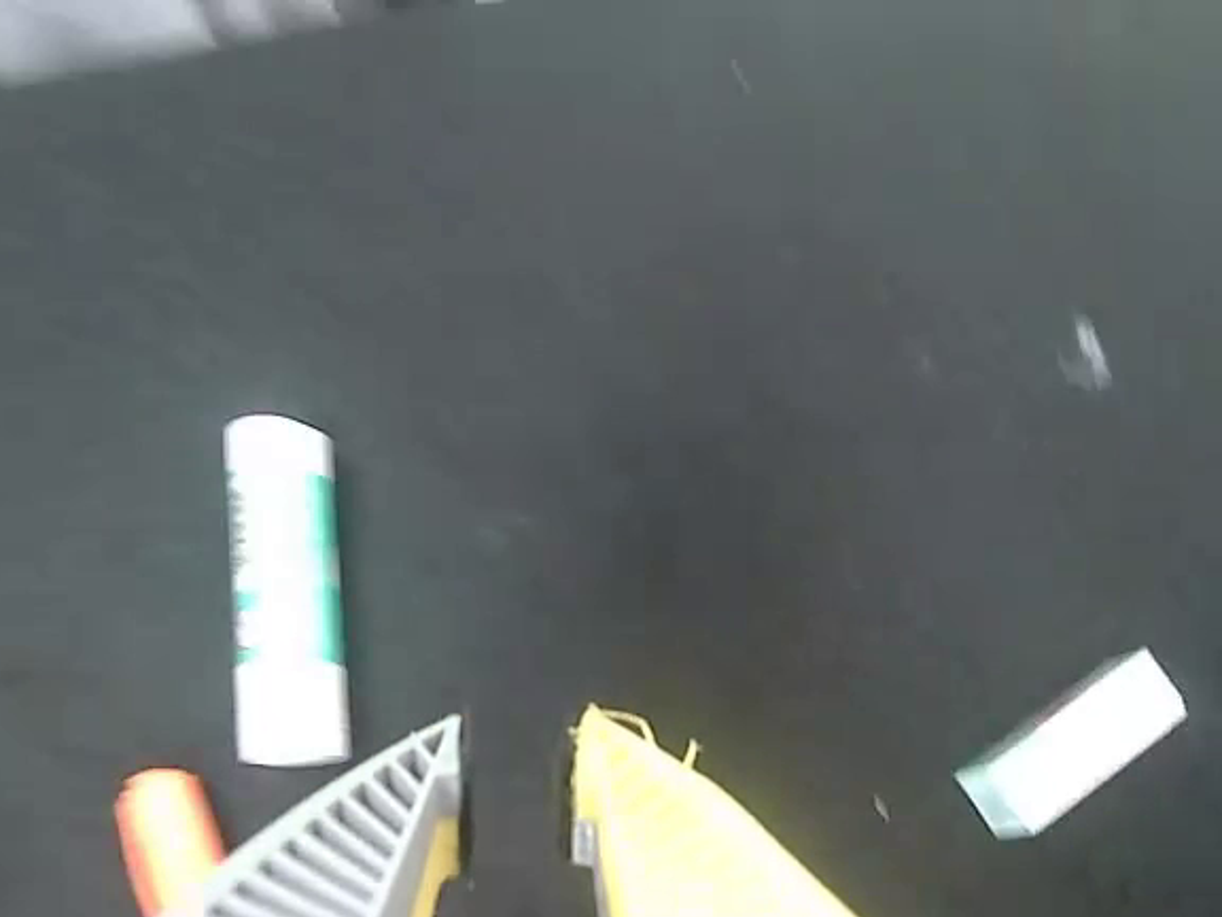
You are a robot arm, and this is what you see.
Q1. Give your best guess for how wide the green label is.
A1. 0.024 metres

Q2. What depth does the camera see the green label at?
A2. 0.214 metres

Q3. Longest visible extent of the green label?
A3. 0.079 metres

